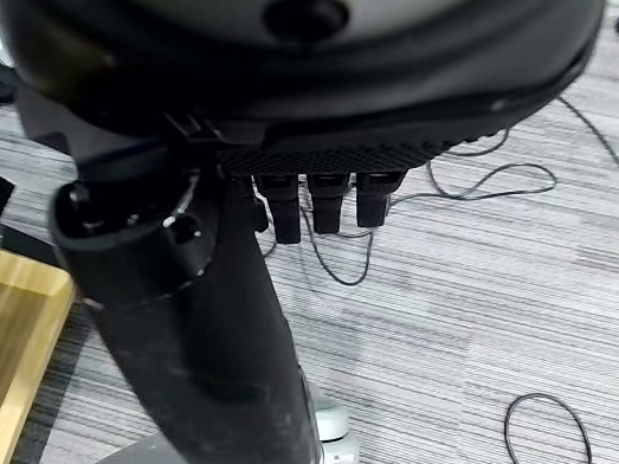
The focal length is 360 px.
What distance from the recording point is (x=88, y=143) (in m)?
0.059

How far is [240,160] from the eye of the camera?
6.7 centimetres

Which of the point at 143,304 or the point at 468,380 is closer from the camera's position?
the point at 143,304

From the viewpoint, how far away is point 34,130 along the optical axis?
6.0 cm

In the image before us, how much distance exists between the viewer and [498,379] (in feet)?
1.758

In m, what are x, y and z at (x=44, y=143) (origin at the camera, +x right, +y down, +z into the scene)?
(-0.047, -0.016, 0.062)

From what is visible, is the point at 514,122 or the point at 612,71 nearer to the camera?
the point at 514,122

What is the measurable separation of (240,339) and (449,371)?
0.550 meters

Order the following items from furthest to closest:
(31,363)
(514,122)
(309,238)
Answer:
(309,238)
(31,363)
(514,122)

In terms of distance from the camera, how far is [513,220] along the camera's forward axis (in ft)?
2.054

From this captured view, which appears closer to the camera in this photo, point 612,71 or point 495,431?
point 495,431

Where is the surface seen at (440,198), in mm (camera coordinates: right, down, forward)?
(226, -58, 646)

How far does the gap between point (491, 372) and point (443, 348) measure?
7.4cm

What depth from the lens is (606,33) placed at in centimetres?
74.7

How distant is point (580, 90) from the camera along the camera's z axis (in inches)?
27.77

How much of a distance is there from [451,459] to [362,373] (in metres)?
0.164

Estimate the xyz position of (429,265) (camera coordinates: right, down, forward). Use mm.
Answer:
(195, 56, 602)

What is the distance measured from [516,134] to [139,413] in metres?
0.792

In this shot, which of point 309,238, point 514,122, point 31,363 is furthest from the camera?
point 309,238

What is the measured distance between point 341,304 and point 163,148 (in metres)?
0.540

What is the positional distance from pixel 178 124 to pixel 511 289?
2.086ft

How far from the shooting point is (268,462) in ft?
0.306

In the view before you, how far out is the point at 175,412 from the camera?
0.077m
